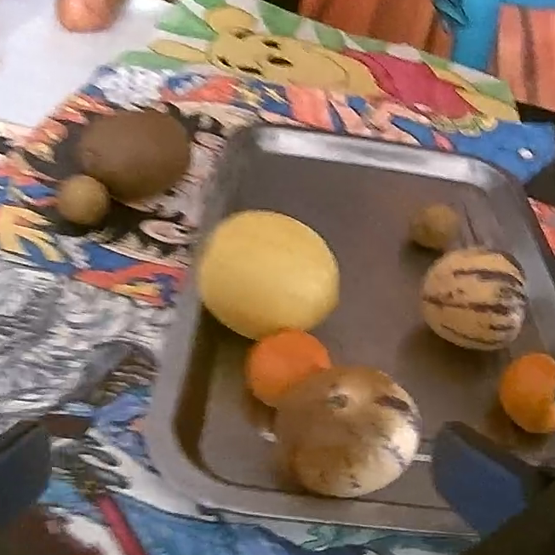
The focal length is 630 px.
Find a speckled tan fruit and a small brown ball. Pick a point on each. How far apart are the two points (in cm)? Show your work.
Speckled tan fruit: pixel (351, 431), depth ≈ 20.4 cm
Small brown ball: pixel (83, 197), depth ≈ 31.7 cm
Offset across the image ≈ 14.9 cm
Depth offset = 31.7 - 20.4 = 11.3 cm
Total distance = √(offset across the image² + depth offset²) = √(14.9² + 11.3²) = 18.7 cm
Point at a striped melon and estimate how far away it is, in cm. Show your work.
Pixel: (472, 295)
Edges: (462, 348), (486, 248)
Size in pixels = √((486 - 462)² + (348 - 248)²) = 103 px
True size ≈ 4.7 cm
Depth = focal length × true size / size in pixels = 630 × 4.7 / 103 = 28.7 cm
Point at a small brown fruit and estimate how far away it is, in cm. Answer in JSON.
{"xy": [434, 226], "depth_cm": 34.6}
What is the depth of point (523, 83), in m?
0.904
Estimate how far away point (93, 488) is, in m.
0.204
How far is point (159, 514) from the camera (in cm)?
20.4
